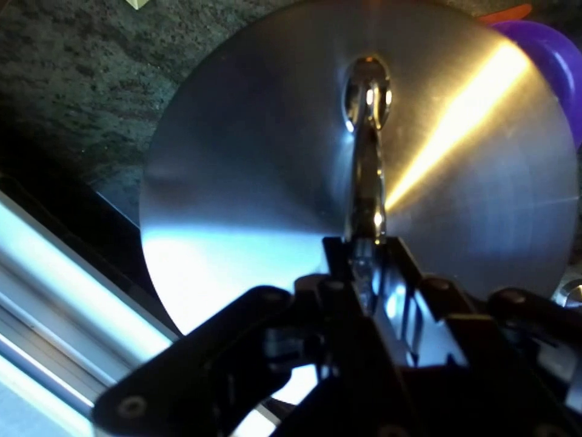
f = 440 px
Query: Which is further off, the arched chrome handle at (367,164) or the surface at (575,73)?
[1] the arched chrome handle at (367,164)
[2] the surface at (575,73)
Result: 2
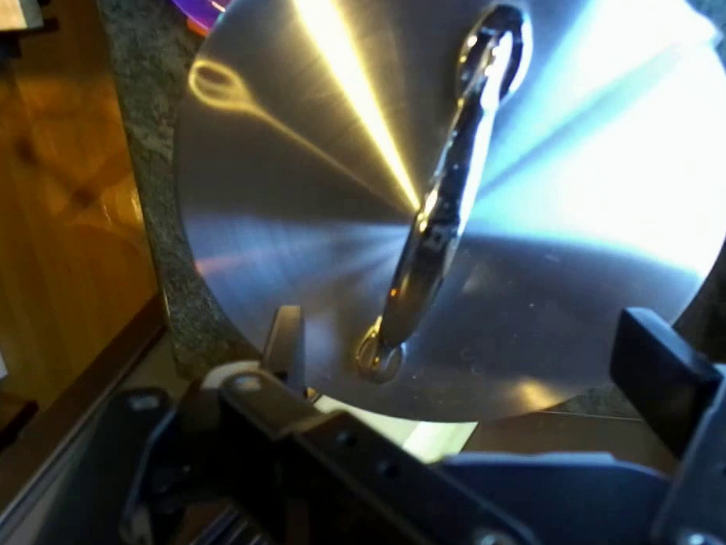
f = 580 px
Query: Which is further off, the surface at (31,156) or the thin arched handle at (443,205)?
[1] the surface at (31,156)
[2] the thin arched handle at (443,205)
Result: 1
